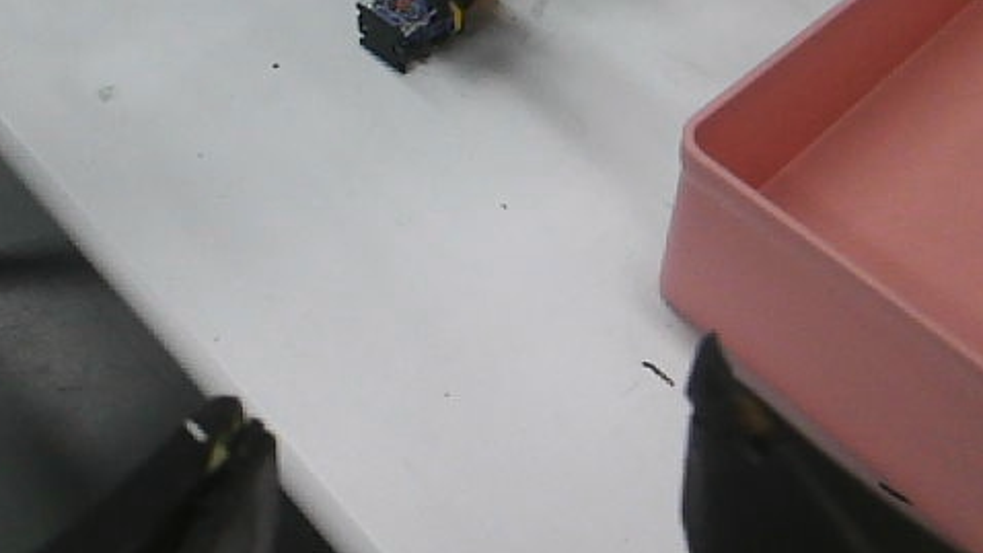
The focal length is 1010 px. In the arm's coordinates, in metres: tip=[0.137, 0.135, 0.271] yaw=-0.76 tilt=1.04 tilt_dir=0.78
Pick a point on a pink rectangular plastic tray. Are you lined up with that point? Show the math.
Pink rectangular plastic tray: at (897, 220)
Where the gripper would land, going straight down: below the picture
Offset right in the picture ~ 0.207 m
Offset up in the picture ~ 0.227 m
Picture right, in the arm's axes = (cos(yaw), sin(yaw)) = (cos(-0.76), sin(-0.76)) = (0.725, -0.689)
Picture up, in the arm's axes = (-sin(yaw), cos(yaw)) = (0.689, 0.725)
Move = offset right * picture right + offset up * picture up = 0.207 * (0.725, -0.689) + 0.227 * (0.689, 0.725) = (0.306, 0.022) m
Target = tip + move = (0.137, 0.135) + (0.306, 0.022) = (0.443, 0.157) m
Length of the move = sqrt(0.306**2 + 0.022**2) = 0.307 m
Lined up (within 0.02 m)? 0.307 >= 0.02, so no
